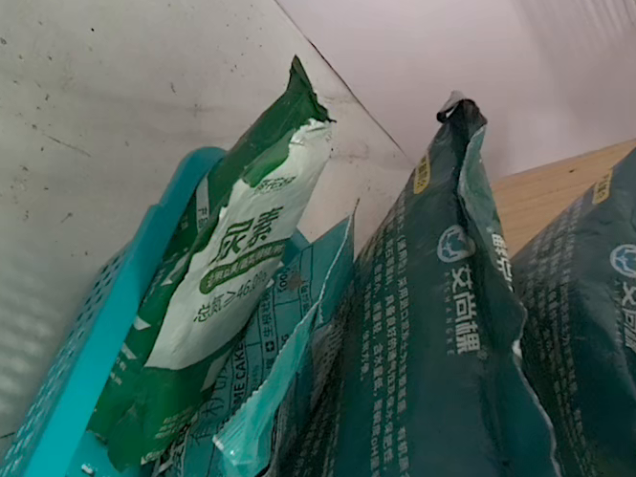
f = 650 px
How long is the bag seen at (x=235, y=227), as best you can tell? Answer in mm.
202
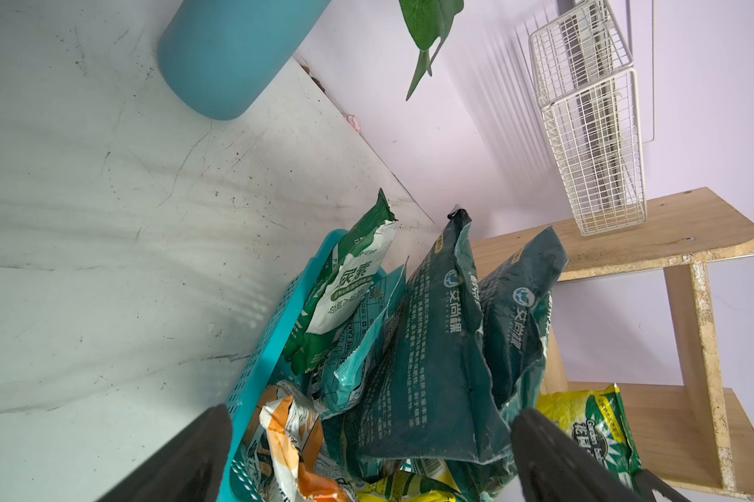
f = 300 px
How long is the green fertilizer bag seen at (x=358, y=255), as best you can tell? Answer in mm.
217
